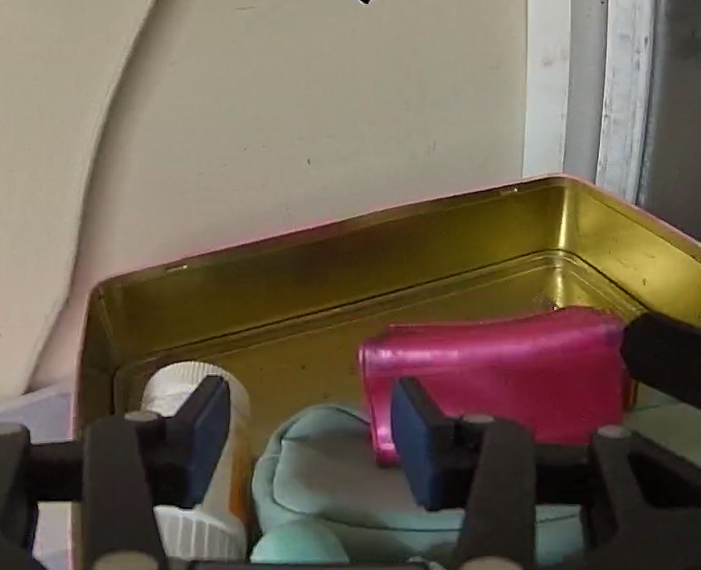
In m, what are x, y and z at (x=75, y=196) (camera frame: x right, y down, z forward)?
(-0.149, -0.047, 0.309)

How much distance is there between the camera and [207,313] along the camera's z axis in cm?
34.4

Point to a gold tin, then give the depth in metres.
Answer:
(323, 260), 0.354 metres

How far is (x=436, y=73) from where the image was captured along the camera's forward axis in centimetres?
41.7

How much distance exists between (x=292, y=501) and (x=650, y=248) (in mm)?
249

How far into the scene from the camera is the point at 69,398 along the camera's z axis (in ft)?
1.08

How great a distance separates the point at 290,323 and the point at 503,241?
0.15 metres

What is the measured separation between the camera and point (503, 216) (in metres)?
0.38

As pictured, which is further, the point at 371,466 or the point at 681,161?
the point at 681,161

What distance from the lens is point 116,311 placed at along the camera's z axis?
31.8cm

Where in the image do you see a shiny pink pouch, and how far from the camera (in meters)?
(489,377), 0.196 meters

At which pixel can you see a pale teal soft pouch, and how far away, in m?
[323,493], 0.200 m

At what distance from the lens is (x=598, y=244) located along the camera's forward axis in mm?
373

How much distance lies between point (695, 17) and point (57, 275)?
18.32 inches

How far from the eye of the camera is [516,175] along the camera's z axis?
509 mm

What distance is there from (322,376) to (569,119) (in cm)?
29.4

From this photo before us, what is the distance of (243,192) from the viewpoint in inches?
14.55

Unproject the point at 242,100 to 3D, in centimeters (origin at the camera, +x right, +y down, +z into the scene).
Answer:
(-6.2, -10.6, 34.4)

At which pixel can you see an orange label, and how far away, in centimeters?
[238, 464], 23.5 centimeters

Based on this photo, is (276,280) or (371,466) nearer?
(371,466)

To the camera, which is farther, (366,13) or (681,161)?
(681,161)
